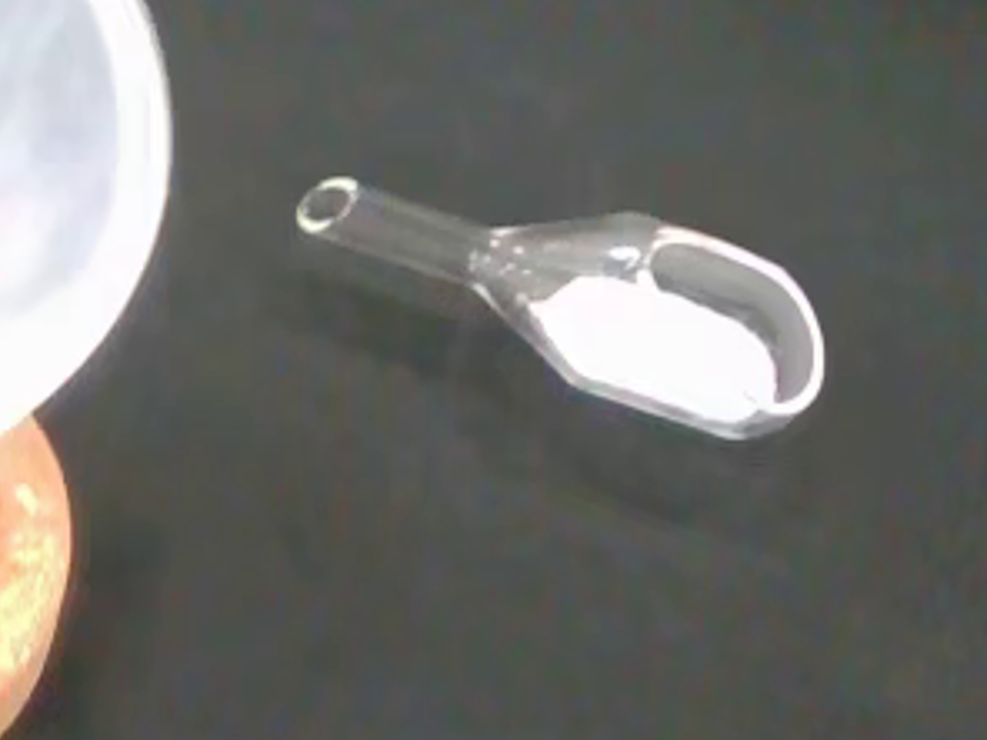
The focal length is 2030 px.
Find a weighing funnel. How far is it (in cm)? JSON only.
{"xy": [628, 318], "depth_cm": 40.0}
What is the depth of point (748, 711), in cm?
39.0
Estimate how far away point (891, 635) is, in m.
0.405
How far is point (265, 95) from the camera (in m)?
0.407
